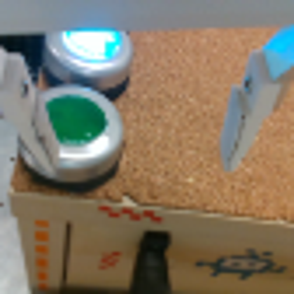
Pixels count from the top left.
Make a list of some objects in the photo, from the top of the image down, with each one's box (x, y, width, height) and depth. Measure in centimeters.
1. blue lit round button: [42, 32, 91, 59]; 27.2 cm
2. green silver round button: [21, 88, 101, 94]; 23.7 cm

